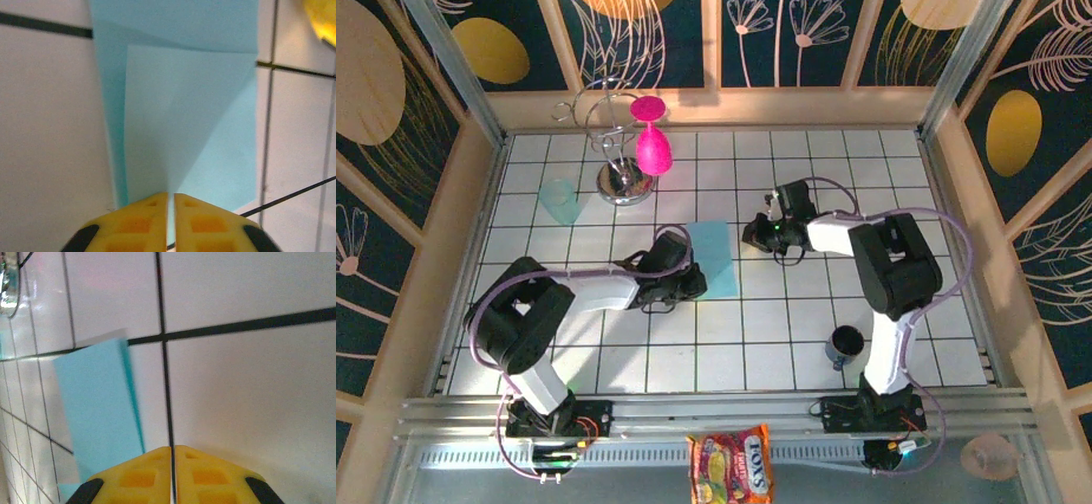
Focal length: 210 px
Estimate how far point 118,275 lies from the paper at pixel 97,403 in the physical scene. In meters, please.
Answer: Just about 0.091 m.
depth check: point 107,265 vs the paper at pixel 97,403, which is farther
Answer: The paper at pixel 97,403 is farther.
Please determine whether point 118,275 is closer to the camera than point 243,280. True or false?
Answer: false
Please tell me whether point 308,264 or point 35,321 is farther from the camera.
Answer: My answer is point 35,321.
Which is nearer to us in this shot, point 141,382 or point 174,340?
Answer: Closer: point 174,340
distance from point 308,264 to point 107,265? In meters, please.
Answer: It's about 0.106 m.
how far apart point 141,382 and point 174,340
In meters, please.
Answer: It's about 0.034 m.
